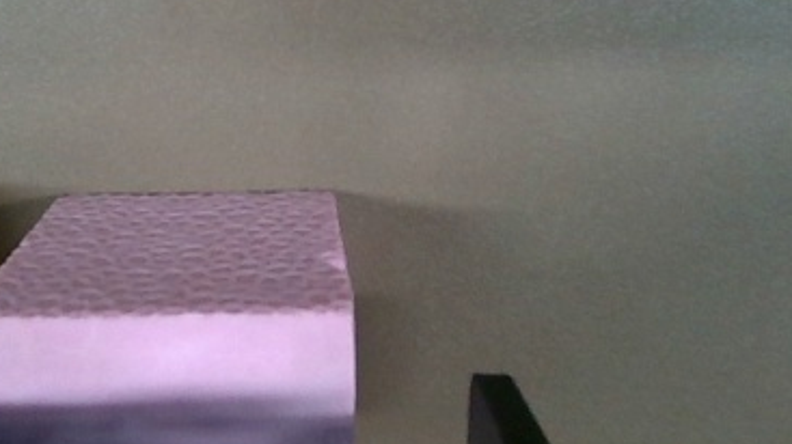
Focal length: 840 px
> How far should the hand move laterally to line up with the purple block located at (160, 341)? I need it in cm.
Probably 0.8 cm left.
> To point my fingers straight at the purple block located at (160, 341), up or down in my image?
Shift up, then it points at the purple block located at (160, 341).
